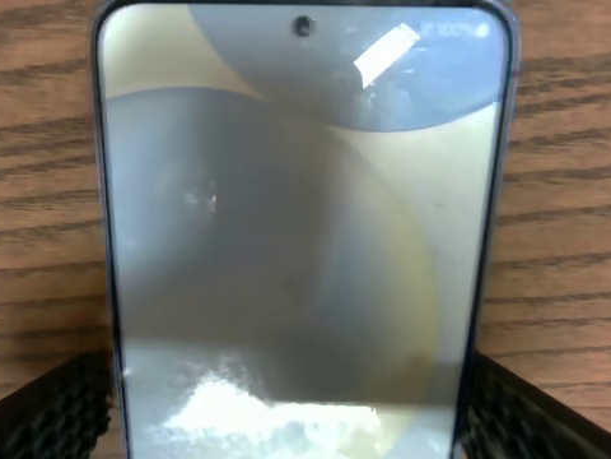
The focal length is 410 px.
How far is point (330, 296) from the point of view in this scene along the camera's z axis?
0.269ft

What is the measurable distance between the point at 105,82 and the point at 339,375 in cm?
7.2

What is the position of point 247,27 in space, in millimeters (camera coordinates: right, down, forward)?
(-10, -34, 70)

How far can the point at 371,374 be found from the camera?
0.086 metres

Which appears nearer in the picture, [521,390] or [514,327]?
[521,390]

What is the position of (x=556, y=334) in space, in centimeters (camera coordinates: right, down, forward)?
(5.8, 2.4, 10.0)

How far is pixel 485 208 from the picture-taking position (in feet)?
0.267

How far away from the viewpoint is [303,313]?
0.082 m

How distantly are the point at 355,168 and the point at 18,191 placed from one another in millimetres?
70

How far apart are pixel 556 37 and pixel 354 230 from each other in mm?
55

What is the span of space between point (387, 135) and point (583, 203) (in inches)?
1.93

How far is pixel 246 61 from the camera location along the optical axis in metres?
0.071

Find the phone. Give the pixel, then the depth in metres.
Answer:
(294, 231), 0.079 metres

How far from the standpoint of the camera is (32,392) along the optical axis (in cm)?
6.8

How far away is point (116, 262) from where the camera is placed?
7.8 cm

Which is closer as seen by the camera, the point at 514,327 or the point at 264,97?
the point at 264,97

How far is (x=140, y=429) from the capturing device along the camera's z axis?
3.41 inches
